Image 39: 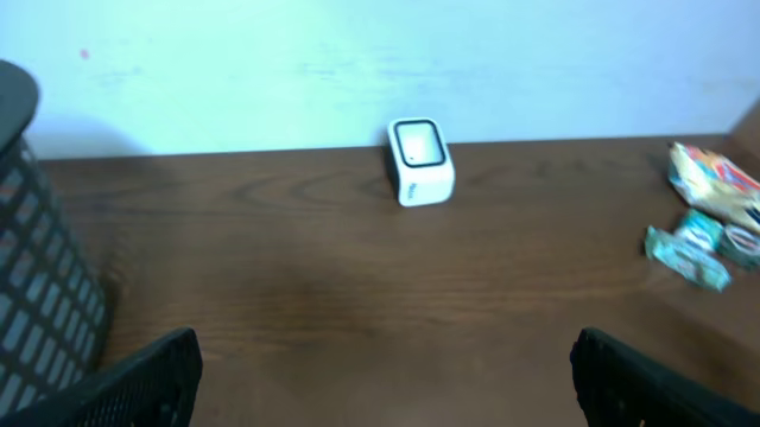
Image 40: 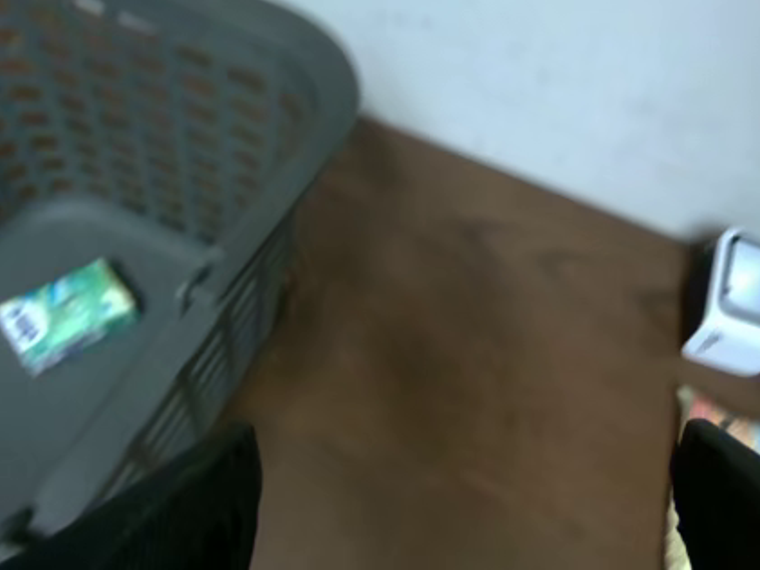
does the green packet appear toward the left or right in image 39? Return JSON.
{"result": "right"}

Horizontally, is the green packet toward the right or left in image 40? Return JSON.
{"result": "left"}

